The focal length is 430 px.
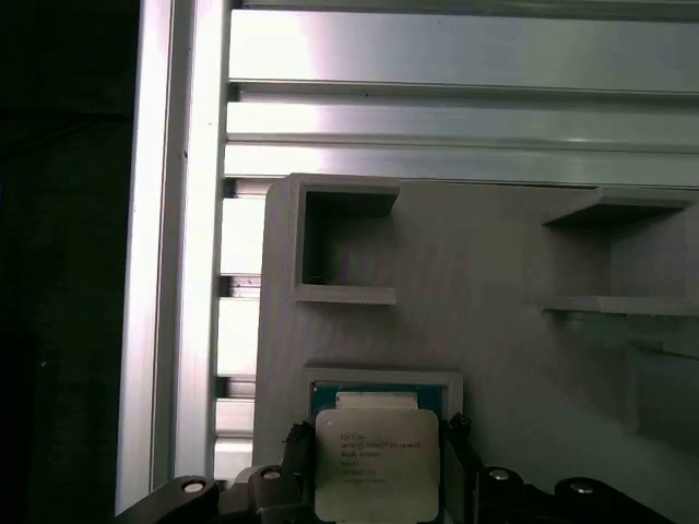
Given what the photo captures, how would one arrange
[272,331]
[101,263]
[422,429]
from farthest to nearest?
1. [101,263]
2. [272,331]
3. [422,429]

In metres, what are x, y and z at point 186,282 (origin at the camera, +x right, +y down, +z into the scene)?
(-0.065, 0.006, 0.173)

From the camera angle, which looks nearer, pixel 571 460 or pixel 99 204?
pixel 571 460

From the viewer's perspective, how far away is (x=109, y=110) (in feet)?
3.34

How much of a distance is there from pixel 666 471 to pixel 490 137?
0.482 ft

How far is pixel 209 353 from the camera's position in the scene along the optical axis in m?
0.17

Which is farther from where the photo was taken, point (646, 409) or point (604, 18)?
point (604, 18)

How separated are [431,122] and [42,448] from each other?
1.18 meters

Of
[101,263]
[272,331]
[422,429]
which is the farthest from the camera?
[101,263]

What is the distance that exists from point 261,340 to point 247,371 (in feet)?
0.05

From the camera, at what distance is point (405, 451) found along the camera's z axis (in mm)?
145

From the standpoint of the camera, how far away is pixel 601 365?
16.5cm

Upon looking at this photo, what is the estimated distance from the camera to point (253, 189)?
0.18 meters

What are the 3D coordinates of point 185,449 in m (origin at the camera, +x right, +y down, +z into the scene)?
(-0.064, 0.072, 0.170)

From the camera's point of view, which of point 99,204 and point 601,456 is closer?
point 601,456

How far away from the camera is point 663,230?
0.456ft

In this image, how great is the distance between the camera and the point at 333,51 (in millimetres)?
178

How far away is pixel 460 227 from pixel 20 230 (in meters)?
1.18

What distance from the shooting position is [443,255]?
0.552ft

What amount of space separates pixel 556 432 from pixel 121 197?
1.07 metres

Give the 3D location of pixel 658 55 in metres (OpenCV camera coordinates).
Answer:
(0.129, -0.089, 0.179)

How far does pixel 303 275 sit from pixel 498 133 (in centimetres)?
10.6

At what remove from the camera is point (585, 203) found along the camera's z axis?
0.453 feet
